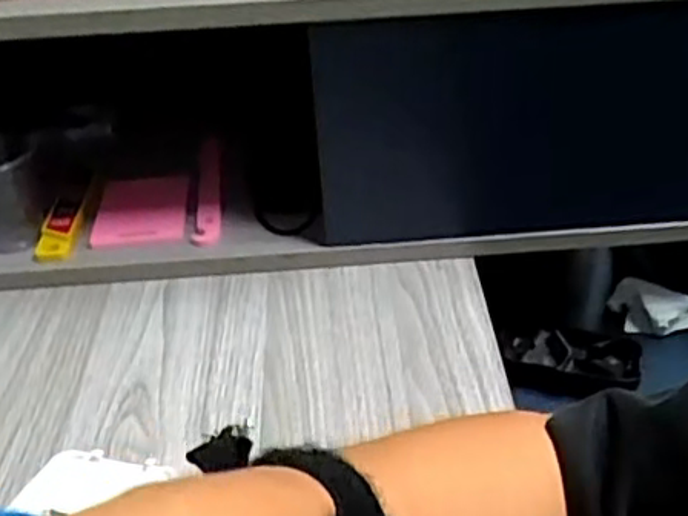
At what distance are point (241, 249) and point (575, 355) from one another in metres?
0.270

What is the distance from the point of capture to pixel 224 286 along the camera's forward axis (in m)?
0.641

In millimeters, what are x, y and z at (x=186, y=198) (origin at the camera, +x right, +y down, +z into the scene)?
(-125, -47, 707)

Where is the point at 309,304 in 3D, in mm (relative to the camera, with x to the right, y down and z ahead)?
(-24, 32, 612)

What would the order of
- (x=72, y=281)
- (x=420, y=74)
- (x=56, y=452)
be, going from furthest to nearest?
(x=72, y=281) > (x=420, y=74) > (x=56, y=452)

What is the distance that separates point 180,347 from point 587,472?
1.030 ft

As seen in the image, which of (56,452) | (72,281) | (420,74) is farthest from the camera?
(72,281)

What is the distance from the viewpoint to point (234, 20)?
1.786 feet

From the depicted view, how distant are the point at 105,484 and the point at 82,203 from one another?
0.286 meters

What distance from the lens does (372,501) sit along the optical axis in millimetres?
289

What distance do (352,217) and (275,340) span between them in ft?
0.367

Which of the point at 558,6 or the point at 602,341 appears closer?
the point at 558,6

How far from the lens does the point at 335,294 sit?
62.1cm

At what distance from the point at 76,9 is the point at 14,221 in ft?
0.671

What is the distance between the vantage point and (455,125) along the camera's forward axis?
0.594m

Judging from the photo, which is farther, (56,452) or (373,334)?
(373,334)

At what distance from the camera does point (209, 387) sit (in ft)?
1.782

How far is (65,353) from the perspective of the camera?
0.584 metres

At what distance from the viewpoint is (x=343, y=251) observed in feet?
2.114

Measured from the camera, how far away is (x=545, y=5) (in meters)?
0.543

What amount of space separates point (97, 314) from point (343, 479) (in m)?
0.378

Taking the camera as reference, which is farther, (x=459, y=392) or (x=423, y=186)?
(x=423, y=186)

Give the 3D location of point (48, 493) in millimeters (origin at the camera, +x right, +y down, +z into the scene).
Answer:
(-153, 123, 466)
